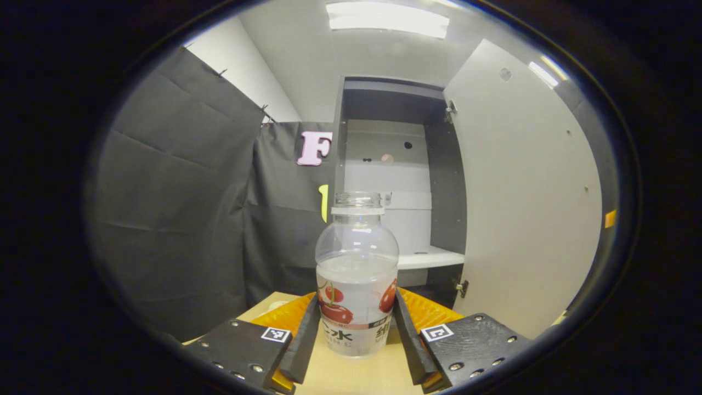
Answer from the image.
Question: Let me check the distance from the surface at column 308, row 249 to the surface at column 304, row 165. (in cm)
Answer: They're about 70.6 cm apart.

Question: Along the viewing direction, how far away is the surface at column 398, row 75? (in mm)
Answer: I'd say 1783 mm.

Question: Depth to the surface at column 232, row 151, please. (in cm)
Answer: Approximately 98.3 cm.

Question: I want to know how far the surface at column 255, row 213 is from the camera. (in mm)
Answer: 1095 mm, roughly.

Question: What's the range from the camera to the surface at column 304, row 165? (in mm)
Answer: Approximately 1295 mm.

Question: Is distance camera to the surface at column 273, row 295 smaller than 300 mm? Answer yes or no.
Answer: No.

